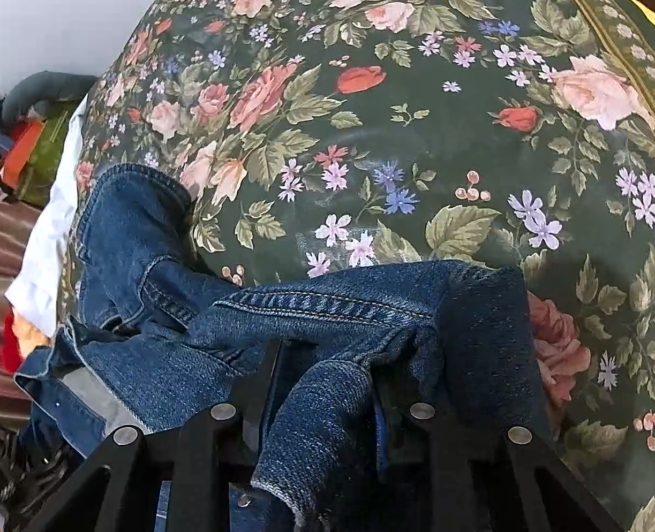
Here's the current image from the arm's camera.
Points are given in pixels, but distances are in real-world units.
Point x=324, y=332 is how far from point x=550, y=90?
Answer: 16.2 centimeters
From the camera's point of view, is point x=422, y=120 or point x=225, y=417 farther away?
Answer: point x=422, y=120
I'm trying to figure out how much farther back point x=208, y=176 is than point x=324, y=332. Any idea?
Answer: 8.2 centimeters
